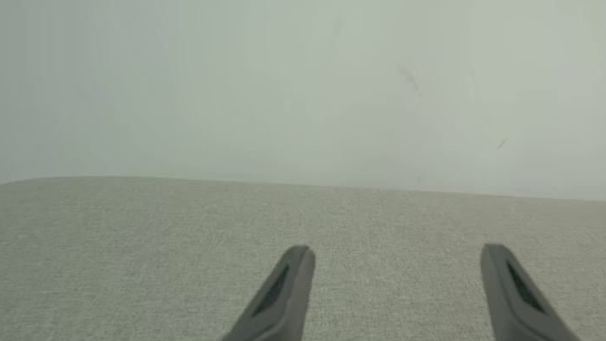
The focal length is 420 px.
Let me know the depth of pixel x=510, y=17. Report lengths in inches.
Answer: 22 in
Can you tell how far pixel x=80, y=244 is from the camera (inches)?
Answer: 13 in
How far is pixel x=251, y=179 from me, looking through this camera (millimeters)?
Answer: 665 mm
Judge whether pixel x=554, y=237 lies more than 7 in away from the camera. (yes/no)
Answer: Yes
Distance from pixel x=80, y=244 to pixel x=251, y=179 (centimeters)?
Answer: 35 cm
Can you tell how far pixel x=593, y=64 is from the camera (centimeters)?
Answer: 57 cm
